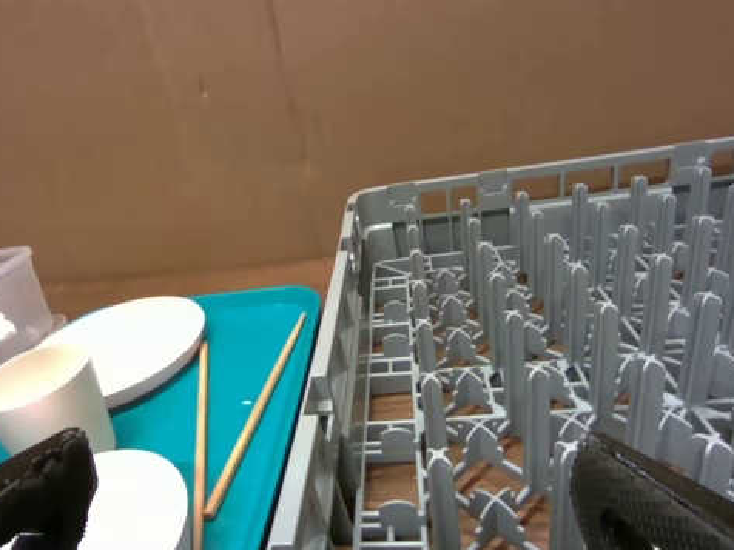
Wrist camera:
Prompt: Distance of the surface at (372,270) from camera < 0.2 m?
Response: No.

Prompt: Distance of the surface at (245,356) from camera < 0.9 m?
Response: Yes.

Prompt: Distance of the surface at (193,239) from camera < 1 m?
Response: Yes.

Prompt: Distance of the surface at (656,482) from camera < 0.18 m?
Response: Yes.

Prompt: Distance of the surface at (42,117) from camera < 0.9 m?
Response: Yes.

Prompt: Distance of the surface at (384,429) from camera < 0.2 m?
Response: No.

